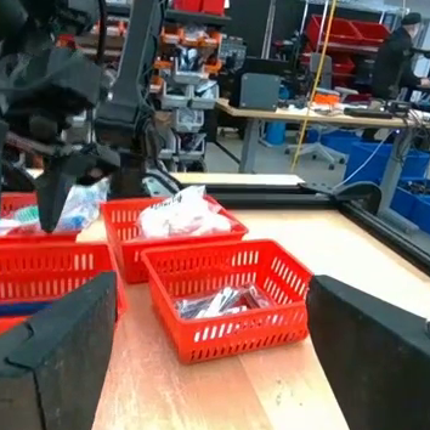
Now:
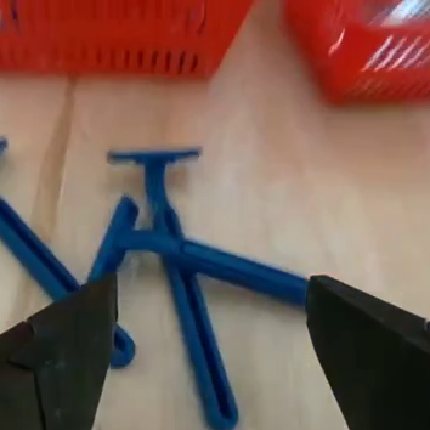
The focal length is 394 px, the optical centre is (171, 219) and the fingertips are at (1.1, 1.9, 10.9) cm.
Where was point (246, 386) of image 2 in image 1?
out of view
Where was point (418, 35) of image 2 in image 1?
[224, 320]
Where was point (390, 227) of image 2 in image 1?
out of view
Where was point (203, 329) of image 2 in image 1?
out of view
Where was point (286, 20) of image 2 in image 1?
[154, 313]
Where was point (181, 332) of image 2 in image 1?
out of view
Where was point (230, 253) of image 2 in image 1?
out of view
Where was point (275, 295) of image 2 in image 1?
out of view
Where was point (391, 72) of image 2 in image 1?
[215, 341]
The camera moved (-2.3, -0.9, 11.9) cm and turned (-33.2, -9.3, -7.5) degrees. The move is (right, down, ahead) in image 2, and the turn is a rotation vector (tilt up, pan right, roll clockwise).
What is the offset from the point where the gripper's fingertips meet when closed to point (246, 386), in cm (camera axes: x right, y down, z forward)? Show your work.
Same point in image 1: out of view, so can't triangulate
Depth by eye ~ 14.1 cm
Right of the camera = (x - centre x) * depth / focal length = (246 - 171) * 14.1 / 394 = 2.7 cm
Down from the camera = (y - centre y) * depth / focal length = (386 - 219) * 14.1 / 394 = 6.0 cm
From the fingertips = (right, down, depth) - fingertips = (2.7, 6.0, 14.1) - (1.1, 1.9, 10.9) = (1.6, 4.1, 3.2) cm
Between the fingers? no
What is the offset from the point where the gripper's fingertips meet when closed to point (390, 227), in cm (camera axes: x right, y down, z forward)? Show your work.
Same point in image 1: out of view, so can't triangulate
Depth by eye ~ 18.2 cm
Right of the camera = (x - centre x) * depth / focal length = (390 - 171) * 18.2 / 394 = 10.1 cm
Down from the camera = (y - centre y) * depth / focal length = (227 - 219) * 18.2 / 394 = 0.4 cm
From the fingertips = (right, down, depth) - fingertips = (10.1, 0.4, 18.2) - (1.1, 1.9, 10.9) = (9.0, -1.5, 7.3) cm
Between the fingers? no
